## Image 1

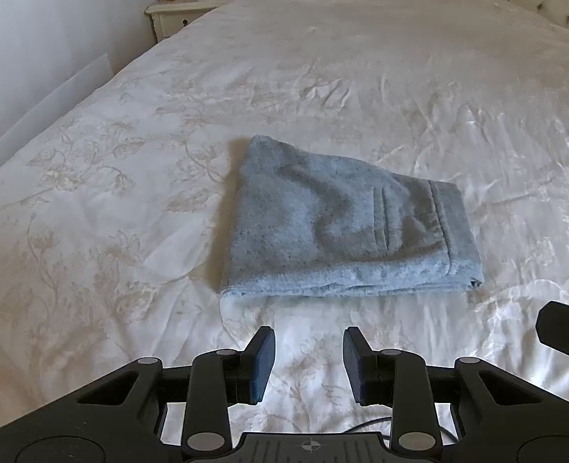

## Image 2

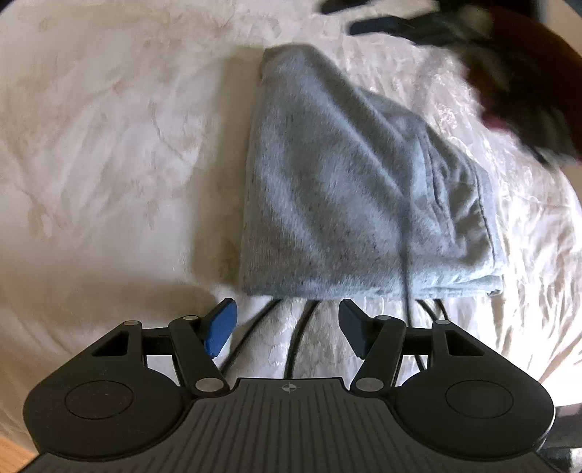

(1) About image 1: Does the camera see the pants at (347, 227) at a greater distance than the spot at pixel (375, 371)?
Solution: yes
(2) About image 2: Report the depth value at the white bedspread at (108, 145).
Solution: 14.7 centimeters
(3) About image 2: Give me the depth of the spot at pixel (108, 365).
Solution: 6.1 centimeters
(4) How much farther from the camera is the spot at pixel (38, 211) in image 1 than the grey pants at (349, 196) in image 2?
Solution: 26.1 centimeters
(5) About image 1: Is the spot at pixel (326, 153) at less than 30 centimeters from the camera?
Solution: no
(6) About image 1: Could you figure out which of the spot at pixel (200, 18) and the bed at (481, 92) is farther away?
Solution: the spot at pixel (200, 18)
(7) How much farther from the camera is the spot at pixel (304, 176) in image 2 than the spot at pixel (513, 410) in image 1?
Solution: 10.8 centimeters
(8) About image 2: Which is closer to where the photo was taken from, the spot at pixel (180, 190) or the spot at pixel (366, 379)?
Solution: the spot at pixel (366, 379)
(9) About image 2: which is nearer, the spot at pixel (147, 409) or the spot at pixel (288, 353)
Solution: the spot at pixel (147, 409)
